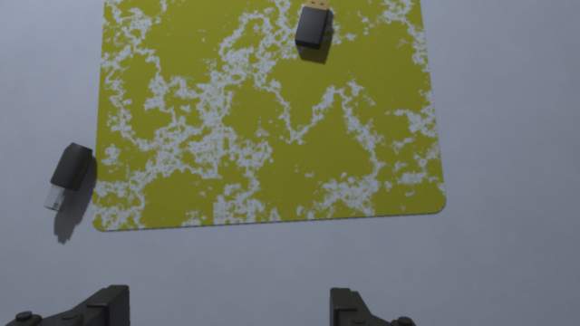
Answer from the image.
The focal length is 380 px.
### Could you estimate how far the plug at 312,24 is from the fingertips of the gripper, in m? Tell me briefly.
0.180 m.

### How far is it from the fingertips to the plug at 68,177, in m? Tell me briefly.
0.150 m from the fingertips.

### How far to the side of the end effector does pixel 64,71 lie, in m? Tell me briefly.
Approximately 0.137 m left.

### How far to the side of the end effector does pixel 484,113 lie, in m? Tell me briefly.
0.142 m right, roughly.

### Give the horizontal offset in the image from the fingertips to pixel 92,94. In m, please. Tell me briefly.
Roughly 0.114 m left for pixel 92,94.

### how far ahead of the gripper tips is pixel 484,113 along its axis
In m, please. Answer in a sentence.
Pixel 484,113 is 0.091 m ahead.

